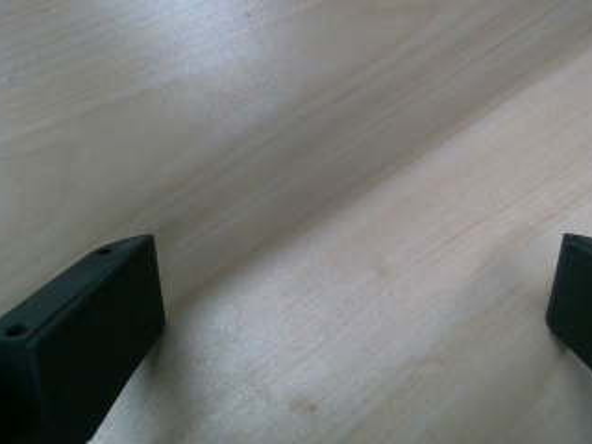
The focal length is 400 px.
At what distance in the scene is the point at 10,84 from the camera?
0.518 feet

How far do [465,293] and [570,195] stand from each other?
0.05 m

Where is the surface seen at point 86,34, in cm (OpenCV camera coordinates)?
(-8.6, -7.7, 16.8)

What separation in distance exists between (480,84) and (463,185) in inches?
1.82

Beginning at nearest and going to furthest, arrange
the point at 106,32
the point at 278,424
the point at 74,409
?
1. the point at 74,409
2. the point at 278,424
3. the point at 106,32

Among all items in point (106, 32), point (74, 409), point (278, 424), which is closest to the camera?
point (74, 409)

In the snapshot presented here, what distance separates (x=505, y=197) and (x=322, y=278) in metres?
0.07

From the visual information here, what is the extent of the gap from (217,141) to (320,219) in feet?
0.15

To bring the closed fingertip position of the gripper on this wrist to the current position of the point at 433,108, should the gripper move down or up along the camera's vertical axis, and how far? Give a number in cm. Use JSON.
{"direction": "up", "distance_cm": 5.0}

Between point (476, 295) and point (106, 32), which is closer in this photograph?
point (476, 295)

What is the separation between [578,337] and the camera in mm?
87

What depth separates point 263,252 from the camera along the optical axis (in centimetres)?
12.9

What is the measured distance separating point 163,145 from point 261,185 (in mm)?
38

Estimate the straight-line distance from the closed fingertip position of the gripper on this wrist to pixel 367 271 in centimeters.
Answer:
1.7

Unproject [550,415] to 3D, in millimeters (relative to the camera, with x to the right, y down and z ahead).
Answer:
(71, 54, 108)

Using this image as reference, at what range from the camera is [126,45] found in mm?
164

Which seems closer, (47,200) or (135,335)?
(135,335)

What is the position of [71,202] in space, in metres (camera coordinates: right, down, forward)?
(-0.075, -0.007, 0.138)

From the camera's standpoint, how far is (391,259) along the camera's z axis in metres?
0.13

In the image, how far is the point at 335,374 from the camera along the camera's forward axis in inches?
4.51

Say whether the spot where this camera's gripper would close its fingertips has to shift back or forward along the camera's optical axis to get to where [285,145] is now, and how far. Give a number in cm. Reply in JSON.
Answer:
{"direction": "forward", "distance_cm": 2.9}

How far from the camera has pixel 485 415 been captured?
0.358 ft

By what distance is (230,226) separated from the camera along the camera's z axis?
0.13 meters

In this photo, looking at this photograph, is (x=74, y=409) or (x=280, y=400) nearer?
(x=74, y=409)

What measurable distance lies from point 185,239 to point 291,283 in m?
0.04

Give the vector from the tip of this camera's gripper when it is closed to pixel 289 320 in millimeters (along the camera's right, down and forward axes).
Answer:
(-17, 22, 8)

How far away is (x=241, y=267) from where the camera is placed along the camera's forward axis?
12.7cm
